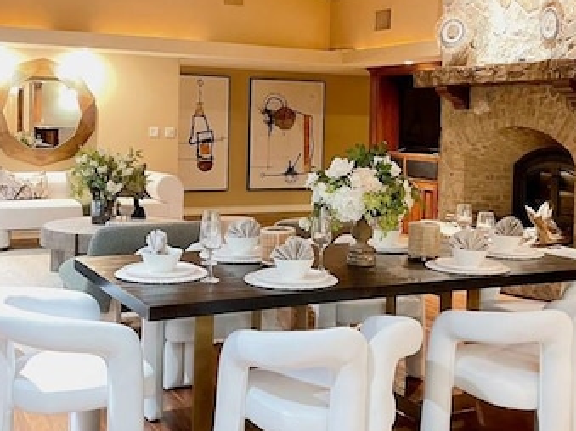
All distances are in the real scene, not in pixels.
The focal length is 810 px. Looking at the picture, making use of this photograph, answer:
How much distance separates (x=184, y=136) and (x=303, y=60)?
1.81 meters

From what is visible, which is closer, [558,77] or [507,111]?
[558,77]

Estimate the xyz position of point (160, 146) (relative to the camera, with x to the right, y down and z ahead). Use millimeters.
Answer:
(-1518, -824, 9690)

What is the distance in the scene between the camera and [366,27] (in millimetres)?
9517

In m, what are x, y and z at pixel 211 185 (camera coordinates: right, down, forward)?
(-0.98, -0.39, 10.46)

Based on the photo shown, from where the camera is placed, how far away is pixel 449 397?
312cm

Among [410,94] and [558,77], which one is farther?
[410,94]

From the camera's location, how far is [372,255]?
3463mm

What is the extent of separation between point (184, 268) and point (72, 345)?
56cm

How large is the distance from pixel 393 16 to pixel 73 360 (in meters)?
6.83

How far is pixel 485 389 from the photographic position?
10.2ft

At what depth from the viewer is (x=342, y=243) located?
366cm

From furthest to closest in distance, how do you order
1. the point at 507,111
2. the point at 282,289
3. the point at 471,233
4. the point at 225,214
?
the point at 225,214 → the point at 507,111 → the point at 471,233 → the point at 282,289

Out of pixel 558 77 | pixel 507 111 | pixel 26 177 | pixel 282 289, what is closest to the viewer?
pixel 282 289

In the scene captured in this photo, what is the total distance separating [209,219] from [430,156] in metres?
6.20

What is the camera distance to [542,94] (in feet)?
21.9

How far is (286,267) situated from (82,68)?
680cm

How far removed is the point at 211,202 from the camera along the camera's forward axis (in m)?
10.5

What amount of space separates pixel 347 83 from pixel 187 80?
2331 mm

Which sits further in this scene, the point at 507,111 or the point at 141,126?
the point at 141,126

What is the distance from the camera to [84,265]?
11.0 ft

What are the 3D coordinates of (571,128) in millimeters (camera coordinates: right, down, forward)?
(2267, -699, 6436)

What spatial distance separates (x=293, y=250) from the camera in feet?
9.96
